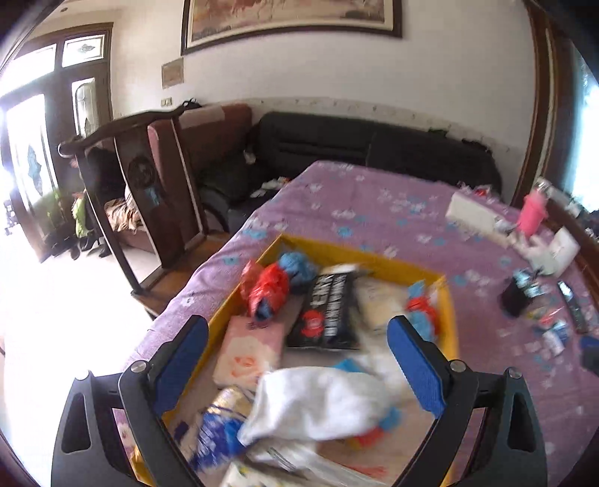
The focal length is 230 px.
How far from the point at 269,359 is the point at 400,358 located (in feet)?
0.42

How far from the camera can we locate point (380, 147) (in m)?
1.34

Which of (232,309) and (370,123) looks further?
(370,123)

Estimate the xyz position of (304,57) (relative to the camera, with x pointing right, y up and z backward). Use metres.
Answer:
(0.046, 1.463, -1.271)

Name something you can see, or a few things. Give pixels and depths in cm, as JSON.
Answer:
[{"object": "wooden chair", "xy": [146, 187], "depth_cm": 58.7}, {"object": "black pack", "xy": [330, 311], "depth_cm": 22.0}, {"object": "yellow tray", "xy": [386, 261], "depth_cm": 28.2}, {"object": "white cloth", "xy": [318, 405], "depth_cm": 13.1}, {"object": "pink tissue pack", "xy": [249, 352], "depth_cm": 19.0}]

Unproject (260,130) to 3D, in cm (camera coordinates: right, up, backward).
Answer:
(-28.4, 88.7, -150.4)

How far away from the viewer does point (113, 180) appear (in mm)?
1351

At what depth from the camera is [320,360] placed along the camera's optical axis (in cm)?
20.9

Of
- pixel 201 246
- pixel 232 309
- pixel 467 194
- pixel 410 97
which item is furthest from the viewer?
pixel 410 97

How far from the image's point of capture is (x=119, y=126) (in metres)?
0.43

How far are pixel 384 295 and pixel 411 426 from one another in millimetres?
155

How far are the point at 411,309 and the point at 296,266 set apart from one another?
5.63 inches

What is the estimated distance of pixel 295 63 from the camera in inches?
51.93

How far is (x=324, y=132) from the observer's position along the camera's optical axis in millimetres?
1416

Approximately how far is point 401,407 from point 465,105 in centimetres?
192.7

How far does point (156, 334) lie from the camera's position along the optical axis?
0.21 meters

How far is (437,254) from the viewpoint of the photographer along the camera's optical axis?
0.35 m
